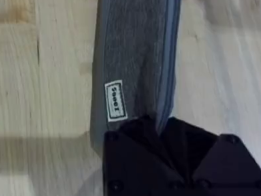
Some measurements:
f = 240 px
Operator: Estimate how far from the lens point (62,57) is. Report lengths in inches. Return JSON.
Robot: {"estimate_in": 10.4}
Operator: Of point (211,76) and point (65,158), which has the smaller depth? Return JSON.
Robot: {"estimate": "point (65,158)"}
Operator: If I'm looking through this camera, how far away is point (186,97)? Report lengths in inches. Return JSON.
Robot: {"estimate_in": 12.3}
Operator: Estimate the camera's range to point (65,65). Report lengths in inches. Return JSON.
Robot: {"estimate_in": 10.4}
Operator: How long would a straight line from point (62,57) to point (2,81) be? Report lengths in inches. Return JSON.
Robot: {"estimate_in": 2.7}
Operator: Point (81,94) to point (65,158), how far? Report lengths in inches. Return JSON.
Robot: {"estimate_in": 2.8}
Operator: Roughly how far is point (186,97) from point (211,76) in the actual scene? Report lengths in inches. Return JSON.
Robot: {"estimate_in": 2.1}
